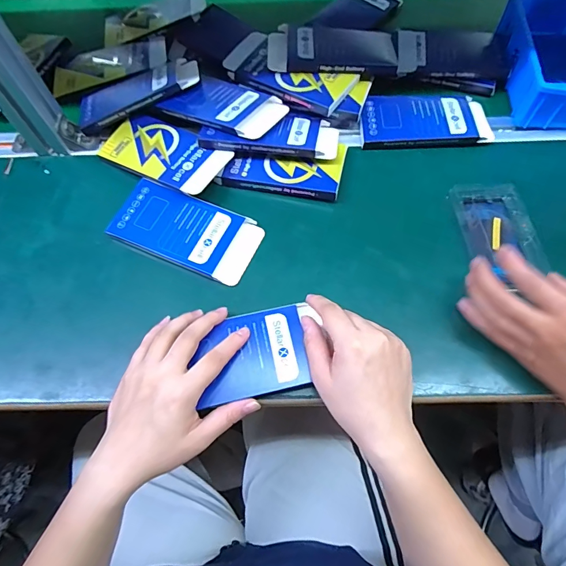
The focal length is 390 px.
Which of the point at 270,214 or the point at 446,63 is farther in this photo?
the point at 446,63

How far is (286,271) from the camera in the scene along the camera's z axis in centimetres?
41.2

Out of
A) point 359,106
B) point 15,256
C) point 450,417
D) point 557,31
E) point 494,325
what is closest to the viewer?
point 494,325

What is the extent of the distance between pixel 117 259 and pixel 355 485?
1.210 ft

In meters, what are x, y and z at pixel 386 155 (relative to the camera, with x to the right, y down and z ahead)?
(0.123, -0.152, 0.463)

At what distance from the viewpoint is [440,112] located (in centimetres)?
46.9

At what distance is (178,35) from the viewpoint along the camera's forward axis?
533 millimetres

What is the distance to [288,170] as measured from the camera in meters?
0.440

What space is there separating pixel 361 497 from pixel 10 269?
1.504 ft

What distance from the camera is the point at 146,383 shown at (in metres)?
0.330

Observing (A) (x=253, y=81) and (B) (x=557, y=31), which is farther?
(B) (x=557, y=31)

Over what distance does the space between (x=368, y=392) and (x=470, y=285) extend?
0.148m

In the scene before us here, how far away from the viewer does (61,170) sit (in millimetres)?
474

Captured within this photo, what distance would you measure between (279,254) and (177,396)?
0.589ft

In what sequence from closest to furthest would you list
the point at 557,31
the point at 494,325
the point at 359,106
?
the point at 494,325 → the point at 359,106 → the point at 557,31

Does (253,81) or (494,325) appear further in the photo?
(253,81)

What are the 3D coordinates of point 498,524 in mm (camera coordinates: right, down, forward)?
(444, 498, 801)

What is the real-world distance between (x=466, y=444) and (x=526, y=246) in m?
0.637

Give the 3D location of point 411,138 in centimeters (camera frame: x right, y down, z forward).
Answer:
(15.1, -17.0, 45.7)

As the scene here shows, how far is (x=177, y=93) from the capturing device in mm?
466

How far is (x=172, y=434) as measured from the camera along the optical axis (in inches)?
12.52

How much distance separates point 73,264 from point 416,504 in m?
0.394

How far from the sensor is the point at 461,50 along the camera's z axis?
509mm
